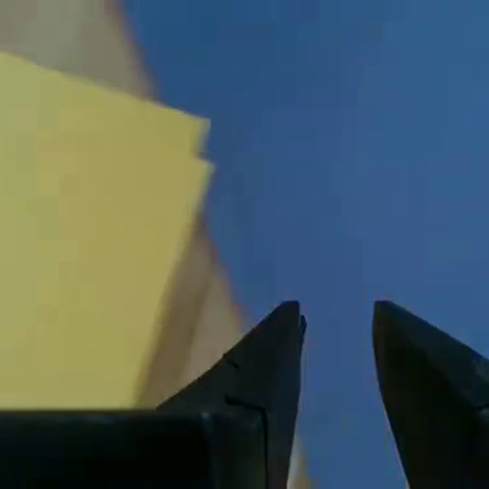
If I'm looking through this camera, how far away is the yellow sheet at (x=35, y=174)? -> 193 mm
If I'm looking through this camera, how far away is the blue sheet at (x=395, y=194)? -> 247 mm
Move the jaws to point at the yellow sheet at (x=35, y=174): how far each way? -> left: 128 mm, up: 20 mm
